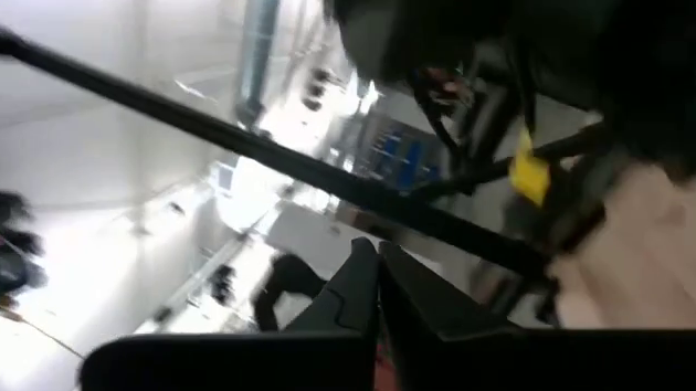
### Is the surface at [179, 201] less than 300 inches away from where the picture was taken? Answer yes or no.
Yes

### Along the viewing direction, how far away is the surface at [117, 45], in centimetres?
256

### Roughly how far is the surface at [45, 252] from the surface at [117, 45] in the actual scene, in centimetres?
164

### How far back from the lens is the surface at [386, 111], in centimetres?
409

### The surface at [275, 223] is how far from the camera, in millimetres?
4400

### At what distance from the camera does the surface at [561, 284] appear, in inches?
19

